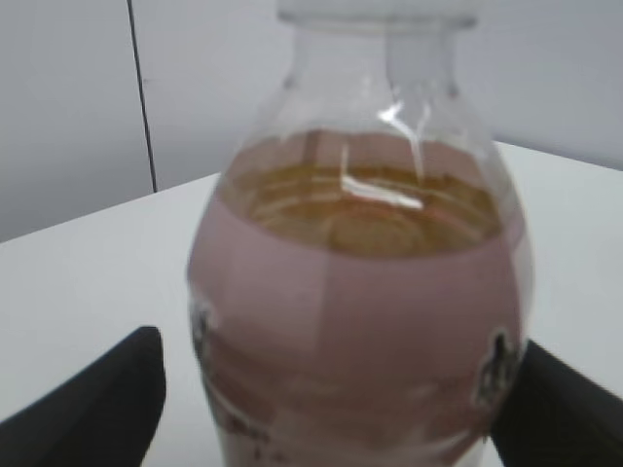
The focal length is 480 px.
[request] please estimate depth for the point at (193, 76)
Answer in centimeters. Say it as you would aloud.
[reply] fifty-four centimetres
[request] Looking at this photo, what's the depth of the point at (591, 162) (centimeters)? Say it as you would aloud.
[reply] sixty-two centimetres
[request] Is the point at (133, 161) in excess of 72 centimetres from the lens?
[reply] no
